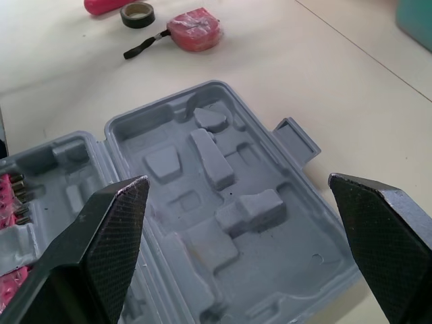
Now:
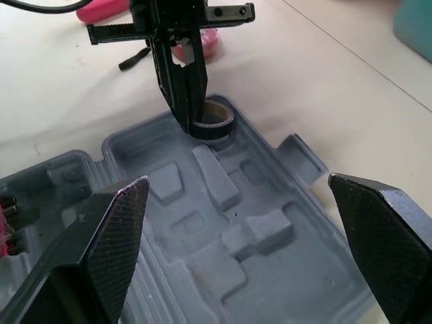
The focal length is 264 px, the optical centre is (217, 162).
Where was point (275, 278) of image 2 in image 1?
[266, 253]
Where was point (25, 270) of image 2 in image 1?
[31, 238]
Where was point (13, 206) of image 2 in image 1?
[21, 182]
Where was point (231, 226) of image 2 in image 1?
[225, 204]
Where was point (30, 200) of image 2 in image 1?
[36, 177]
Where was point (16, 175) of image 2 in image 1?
[24, 153]
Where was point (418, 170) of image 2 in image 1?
[413, 156]
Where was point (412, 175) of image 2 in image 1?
[406, 160]
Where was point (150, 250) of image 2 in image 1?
[147, 223]
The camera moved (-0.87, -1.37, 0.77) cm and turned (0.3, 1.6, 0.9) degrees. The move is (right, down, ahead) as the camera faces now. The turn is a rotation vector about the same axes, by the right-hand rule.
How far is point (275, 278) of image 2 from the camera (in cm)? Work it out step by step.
Same point in image 1: (266, 253)
Lens distortion: small
Corrected for the turn = (266, 253) rotated by (-0.3, -1.6, -0.9) degrees = (260, 253)
Shift in y = 253 − 278 = -25 px
Pixels from centre = 253 − 162 = 91 px
Depth = (focal length × move down − pixels from centre × move ahead) ÷ shift = (264 × (-1.37) − 91 × 0.77) ÷ (-25) = (-361.68 − 70.07) ÷ (-25) = -431.75 ÷ (-25) = 17.3 cm
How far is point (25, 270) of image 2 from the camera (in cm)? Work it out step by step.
Same point in image 1: (31, 238)
Lens distortion: small
Corrected for the turn = (31, 238) rotated by (-0.3, -1.6, -0.9) degrees = (21, 244)
Shift in y = 244 − 270 = -26 px
Pixels from centre = 244 − 162 = 82 px
Depth = (focal length × move down − pixels from centre × move ahead) ÷ shift = (264 × (-1.37) − 82 × 0.77) ÷ (-26) = (-361.68 − 63.14) ÷ (-26) = -424.82 ÷ (-26) = 16.3 cm
